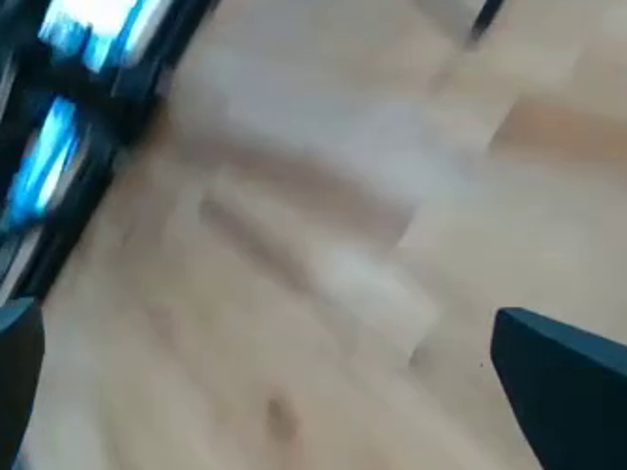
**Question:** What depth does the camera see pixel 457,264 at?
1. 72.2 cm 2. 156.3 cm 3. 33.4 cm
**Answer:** 3

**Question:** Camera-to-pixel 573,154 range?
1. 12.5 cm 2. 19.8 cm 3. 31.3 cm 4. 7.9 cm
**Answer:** 3

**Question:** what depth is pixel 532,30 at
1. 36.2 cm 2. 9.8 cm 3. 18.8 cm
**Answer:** 1

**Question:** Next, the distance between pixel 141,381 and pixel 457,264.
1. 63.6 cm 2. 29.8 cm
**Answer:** 2

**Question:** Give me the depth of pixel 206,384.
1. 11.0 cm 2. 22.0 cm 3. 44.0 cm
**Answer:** 3

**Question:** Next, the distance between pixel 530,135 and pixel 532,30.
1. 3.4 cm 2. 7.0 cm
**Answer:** 2

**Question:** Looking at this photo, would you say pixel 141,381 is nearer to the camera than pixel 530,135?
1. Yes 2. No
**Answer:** 2

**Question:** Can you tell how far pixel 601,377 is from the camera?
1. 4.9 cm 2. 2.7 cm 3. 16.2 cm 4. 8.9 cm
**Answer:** 4

